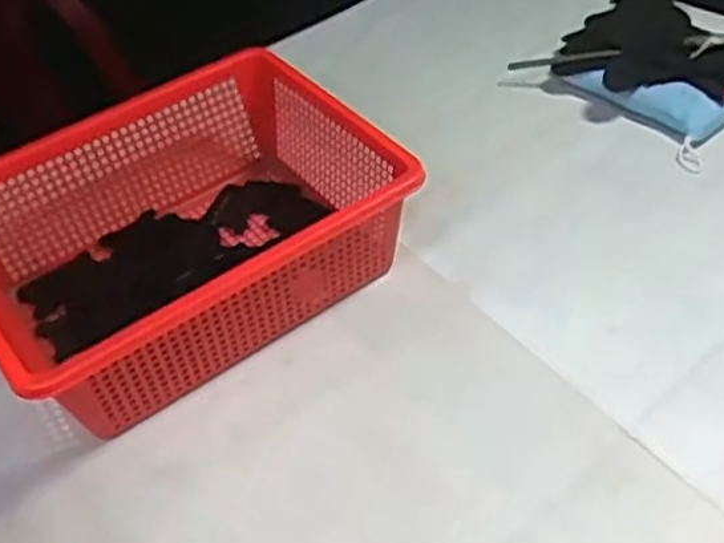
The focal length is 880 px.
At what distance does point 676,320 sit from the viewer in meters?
0.62

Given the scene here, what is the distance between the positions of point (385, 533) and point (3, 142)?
1001 millimetres

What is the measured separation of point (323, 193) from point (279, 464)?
0.27 m

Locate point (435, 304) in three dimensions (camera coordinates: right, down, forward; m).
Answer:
(0.055, 0.025, 0.657)

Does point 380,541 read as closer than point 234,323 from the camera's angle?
Yes

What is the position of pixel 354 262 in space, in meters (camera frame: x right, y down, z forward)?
(-0.006, -0.007, 0.670)

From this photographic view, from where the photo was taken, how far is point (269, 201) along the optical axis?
0.78 metres

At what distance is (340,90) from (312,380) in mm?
384

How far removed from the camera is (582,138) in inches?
31.35

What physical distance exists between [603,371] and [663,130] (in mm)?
296

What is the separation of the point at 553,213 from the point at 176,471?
360 millimetres

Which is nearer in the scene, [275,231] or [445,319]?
[445,319]

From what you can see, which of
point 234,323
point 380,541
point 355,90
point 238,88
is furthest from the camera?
point 355,90

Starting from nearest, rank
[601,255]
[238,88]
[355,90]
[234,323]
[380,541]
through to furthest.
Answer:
[380,541]
[234,323]
[601,255]
[238,88]
[355,90]

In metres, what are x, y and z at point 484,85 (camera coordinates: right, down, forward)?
(0.123, -0.187, 0.875)

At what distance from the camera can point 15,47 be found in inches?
53.38

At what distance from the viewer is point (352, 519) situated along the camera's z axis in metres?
0.53

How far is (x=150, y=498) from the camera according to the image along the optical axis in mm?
568

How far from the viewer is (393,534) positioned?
0.52 metres

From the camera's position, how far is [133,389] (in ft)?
1.96

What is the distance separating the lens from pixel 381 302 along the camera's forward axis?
0.66 m

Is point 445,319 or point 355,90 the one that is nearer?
point 445,319

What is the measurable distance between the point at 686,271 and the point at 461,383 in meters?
0.21
